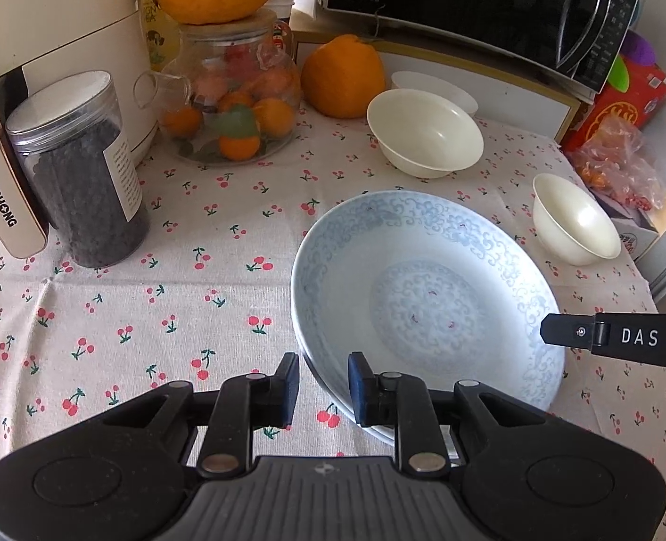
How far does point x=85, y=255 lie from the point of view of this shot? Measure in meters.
Around 0.192 m.
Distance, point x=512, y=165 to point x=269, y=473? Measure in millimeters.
About 431 mm.
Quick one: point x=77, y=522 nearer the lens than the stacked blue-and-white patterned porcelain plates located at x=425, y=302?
Yes.
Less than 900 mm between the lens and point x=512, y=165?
Yes.
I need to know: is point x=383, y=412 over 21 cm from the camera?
No.
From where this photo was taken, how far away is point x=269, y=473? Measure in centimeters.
I'd estimate 5.5 cm.
